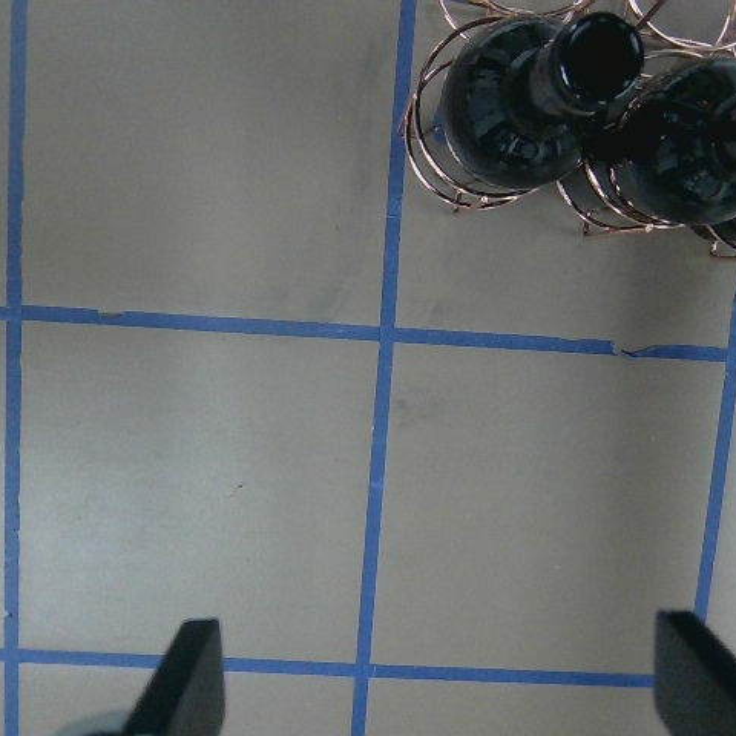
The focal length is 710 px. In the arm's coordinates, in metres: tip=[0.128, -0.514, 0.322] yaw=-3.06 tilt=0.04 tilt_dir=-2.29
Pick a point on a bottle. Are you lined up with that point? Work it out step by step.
Bottle: at (703, 137)
Going straight down, the gripper lands at: (386, 423)
Offset right in the picture ≈ 0.125 m
Offset up in the picture ≈ 0.142 m
Picture right, in the arm's axes = (cos(yaw), sin(yaw)) = (cos(-3.06), sin(-3.06)) = (-0.997, -0.082)
Picture up, in the arm's axes = (-sin(yaw), cos(yaw)) = (0.082, -0.997)
Move = offset right * picture right + offset up * picture up = 0.125 * (-0.997, -0.082) + 0.142 * (0.082, -0.997) = (-0.113, -0.152) m
Goal = tip + move = (0.128, -0.514) + (-0.113, -0.152) = (0.015, -0.666) m
Length of the move = sqrt((-0.113)^2 + (-0.152)^2) = 0.189 m
Lined up (within 0.02 m)? 0.189 >= 0.02, so no
